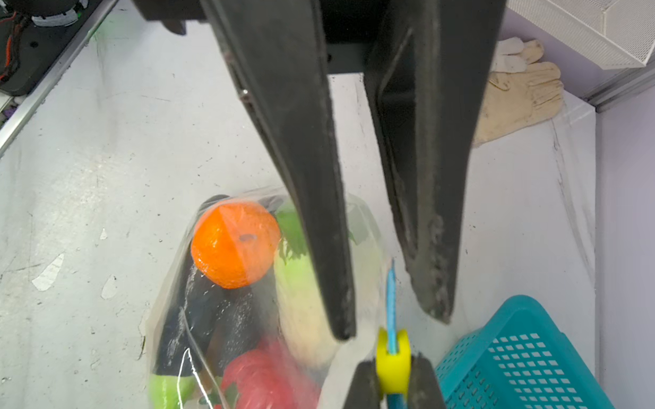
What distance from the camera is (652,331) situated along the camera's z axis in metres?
0.42

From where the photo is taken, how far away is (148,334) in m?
0.36

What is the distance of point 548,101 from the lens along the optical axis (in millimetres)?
536

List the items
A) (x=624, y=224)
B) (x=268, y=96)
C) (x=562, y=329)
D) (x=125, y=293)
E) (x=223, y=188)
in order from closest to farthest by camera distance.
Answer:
(x=268, y=96) → (x=125, y=293) → (x=223, y=188) → (x=562, y=329) → (x=624, y=224)

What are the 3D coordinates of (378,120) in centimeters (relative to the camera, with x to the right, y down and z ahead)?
(1.7, -2.6, 11.2)

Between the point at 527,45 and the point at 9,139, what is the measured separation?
2.245 ft

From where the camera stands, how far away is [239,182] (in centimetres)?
40.8

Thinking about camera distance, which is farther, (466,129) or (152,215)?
(152,215)

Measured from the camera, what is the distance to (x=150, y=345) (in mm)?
360

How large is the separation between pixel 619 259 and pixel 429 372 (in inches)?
23.00

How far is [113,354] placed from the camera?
0.35 m

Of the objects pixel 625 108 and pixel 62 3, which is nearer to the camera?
pixel 62 3

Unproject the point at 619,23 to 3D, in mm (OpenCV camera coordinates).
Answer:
(385, -225, 398)

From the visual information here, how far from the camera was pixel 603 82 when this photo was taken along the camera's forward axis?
563mm

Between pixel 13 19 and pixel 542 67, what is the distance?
0.69 metres

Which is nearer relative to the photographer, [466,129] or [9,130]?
[466,129]

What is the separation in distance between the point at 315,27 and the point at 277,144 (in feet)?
0.07

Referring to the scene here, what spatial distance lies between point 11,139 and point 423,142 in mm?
432

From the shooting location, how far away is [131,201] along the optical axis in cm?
38.2

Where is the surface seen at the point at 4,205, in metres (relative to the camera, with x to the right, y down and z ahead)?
(-0.271, -0.002, 0.362)

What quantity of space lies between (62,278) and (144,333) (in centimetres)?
8.1

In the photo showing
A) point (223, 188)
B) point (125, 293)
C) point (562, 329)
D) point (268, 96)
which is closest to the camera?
point (268, 96)

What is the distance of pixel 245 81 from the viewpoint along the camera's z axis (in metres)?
0.07
